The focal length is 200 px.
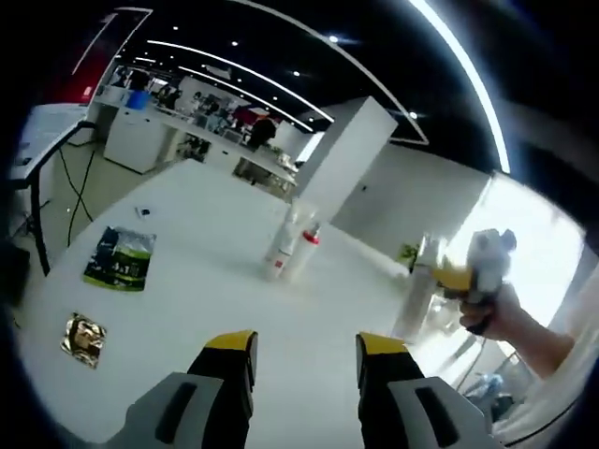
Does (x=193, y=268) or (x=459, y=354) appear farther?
(x=459, y=354)

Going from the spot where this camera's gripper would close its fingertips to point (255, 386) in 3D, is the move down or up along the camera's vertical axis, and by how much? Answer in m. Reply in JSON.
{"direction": "down", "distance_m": 0.140}

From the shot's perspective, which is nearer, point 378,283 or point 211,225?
point 211,225

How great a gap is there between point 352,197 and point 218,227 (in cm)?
345.4

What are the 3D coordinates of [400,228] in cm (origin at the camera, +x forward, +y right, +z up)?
(271.5, 135.7, 23.2)

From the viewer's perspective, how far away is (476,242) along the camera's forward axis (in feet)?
0.703

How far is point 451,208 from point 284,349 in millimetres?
2790

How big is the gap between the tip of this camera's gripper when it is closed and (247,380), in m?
0.060

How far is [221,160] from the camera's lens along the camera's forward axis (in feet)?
6.567

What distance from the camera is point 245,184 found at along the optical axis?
1.002 metres

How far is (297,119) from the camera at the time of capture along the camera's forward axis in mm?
4998

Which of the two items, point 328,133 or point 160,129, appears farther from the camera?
point 328,133

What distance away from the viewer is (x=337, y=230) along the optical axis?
1.362m

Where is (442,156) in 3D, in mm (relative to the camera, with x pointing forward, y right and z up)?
(2412, 2141, 1407)

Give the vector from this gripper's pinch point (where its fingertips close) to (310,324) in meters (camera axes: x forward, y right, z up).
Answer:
(0.264, 0.006, -0.115)

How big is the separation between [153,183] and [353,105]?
3021 millimetres

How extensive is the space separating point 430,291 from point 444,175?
309.5cm

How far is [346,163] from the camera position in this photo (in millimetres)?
2653

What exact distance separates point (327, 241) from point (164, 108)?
16.202ft

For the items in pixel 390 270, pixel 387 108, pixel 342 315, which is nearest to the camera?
pixel 342 315

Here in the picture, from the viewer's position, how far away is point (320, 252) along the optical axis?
78.9 centimetres

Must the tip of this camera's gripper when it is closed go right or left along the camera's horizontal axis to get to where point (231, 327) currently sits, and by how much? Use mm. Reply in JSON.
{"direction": "left", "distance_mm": 117}

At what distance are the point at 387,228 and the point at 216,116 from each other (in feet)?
13.276

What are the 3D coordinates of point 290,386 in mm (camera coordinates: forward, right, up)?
(235, -26, -209)

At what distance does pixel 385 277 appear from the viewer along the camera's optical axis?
1.039m

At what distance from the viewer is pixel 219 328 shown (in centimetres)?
25.7

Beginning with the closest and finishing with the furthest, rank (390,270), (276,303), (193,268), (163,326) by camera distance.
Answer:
(163,326)
(193,268)
(276,303)
(390,270)
